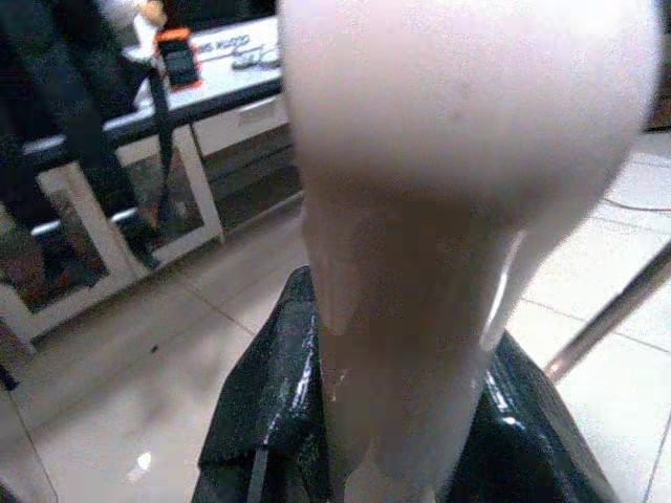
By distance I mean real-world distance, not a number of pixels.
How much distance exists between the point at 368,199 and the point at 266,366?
0.100 ft

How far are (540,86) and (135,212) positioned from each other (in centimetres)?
55.5

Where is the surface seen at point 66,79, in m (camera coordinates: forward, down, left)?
(0.433, -0.176, 0.276)

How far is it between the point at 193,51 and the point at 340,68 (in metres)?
0.738

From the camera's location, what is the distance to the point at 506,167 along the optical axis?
1.65 inches

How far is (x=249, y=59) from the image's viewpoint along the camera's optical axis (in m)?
0.782

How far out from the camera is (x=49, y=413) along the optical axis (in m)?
0.949

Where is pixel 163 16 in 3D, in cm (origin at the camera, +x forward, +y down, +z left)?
(58.8, -32.6, 24.2)

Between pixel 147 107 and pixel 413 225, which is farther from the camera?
pixel 147 107

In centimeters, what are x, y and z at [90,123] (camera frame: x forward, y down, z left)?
(45.5, -13.8, 26.4)

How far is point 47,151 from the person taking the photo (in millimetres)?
506

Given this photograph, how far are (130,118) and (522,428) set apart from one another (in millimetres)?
629

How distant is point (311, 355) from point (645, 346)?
41.55 inches

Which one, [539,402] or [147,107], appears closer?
[539,402]

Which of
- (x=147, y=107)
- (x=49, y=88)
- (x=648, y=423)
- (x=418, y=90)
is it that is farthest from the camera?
(x=648, y=423)

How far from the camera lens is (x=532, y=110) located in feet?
0.133

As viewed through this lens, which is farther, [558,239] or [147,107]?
[147,107]

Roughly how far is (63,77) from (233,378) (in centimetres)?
49.1

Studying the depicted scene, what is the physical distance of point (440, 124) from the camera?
4.1cm

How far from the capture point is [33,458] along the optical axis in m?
0.869

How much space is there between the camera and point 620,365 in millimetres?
857

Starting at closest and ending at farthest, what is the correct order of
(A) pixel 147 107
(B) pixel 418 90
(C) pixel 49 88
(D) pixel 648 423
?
(B) pixel 418 90 < (C) pixel 49 88 < (A) pixel 147 107 < (D) pixel 648 423

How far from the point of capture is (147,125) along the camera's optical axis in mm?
578
